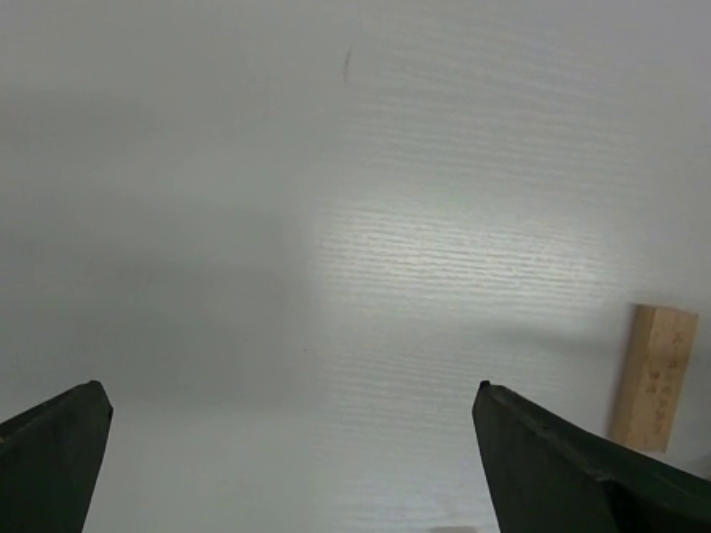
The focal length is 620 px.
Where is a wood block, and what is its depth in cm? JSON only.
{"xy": [661, 341], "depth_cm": 31.0}
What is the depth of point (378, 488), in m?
0.318
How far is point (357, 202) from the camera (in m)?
0.293
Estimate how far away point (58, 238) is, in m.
0.282
